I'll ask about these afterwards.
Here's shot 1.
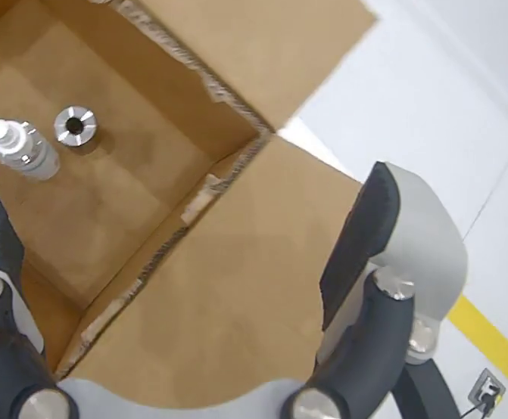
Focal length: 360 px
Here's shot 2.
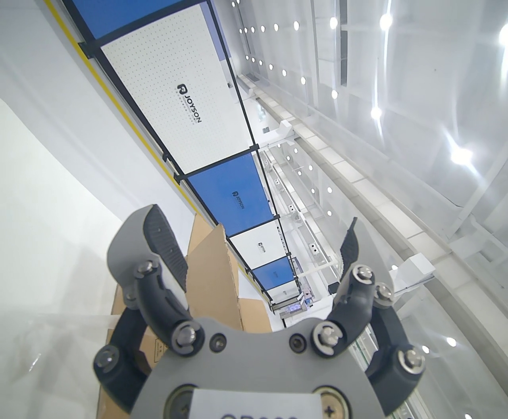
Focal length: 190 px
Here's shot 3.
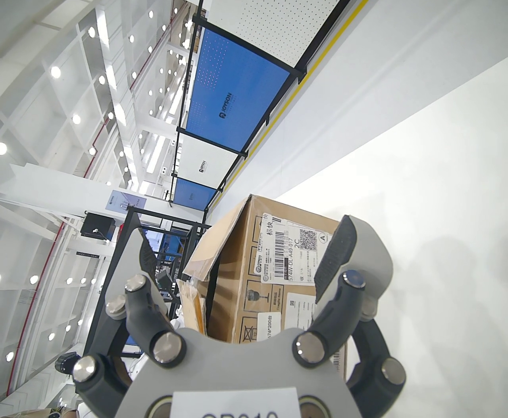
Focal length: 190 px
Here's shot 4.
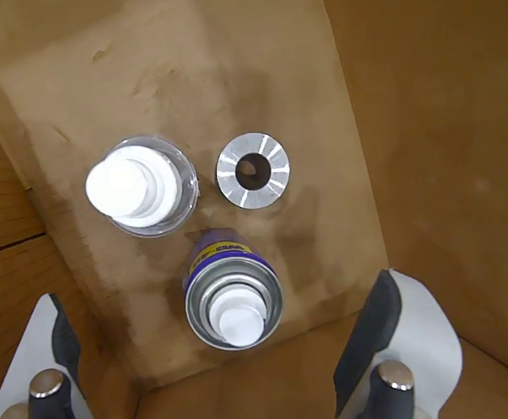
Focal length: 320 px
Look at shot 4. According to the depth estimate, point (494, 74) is 4.8 inches from the camera.
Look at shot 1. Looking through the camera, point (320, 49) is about 10.6 inches away.
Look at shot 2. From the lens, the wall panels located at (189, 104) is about 78.2 inches away.
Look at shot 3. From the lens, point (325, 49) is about 64.7 inches away.
